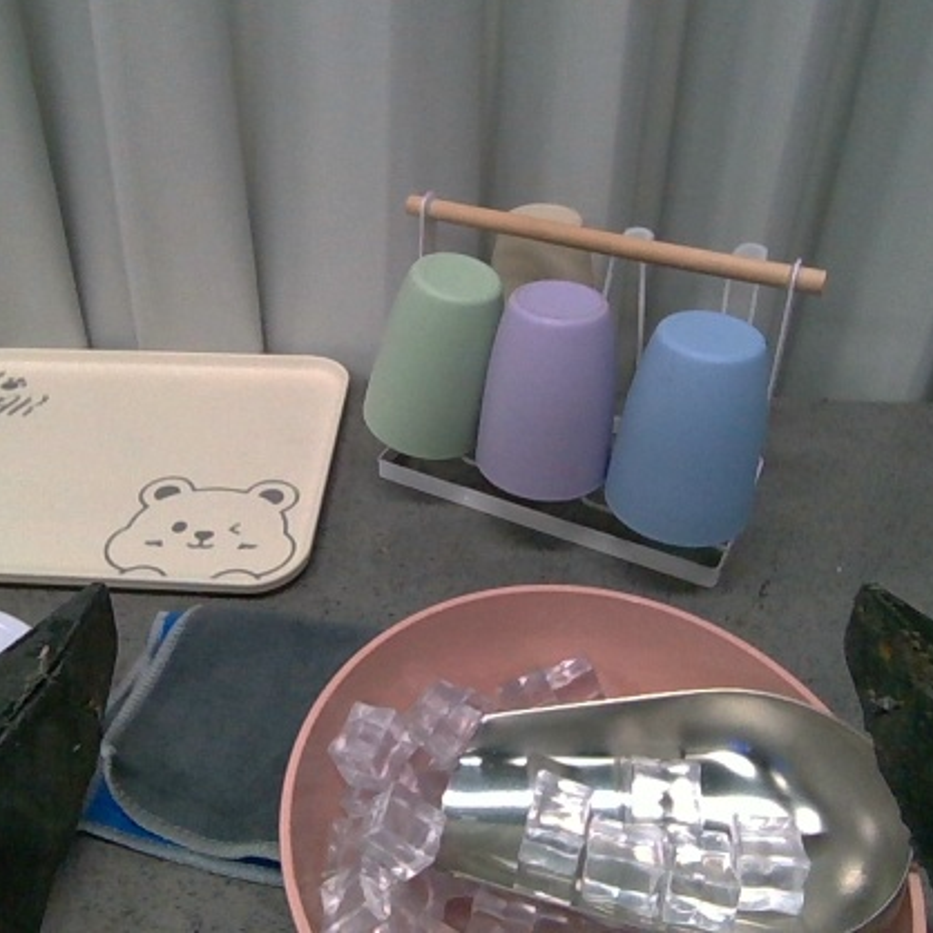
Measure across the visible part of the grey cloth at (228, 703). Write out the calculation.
Physical size ≈ 13.3 cm
Edges: (170, 857), (265, 607)
Size in pixels = √((265 - 170)² + (857 - 607)²) = 267 px
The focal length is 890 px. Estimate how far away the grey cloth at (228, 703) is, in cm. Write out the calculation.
Distance = focal length × physical size / size in pixels = 890 × 13.3 / 267 = 44.3 cm
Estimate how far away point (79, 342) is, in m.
0.748
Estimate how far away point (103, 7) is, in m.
0.564
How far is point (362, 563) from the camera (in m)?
0.538
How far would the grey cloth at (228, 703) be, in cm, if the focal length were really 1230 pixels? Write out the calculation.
Distance = focal length × physical size / size in pixels = 1230 × 13.3 / 267 = 61.3 cm
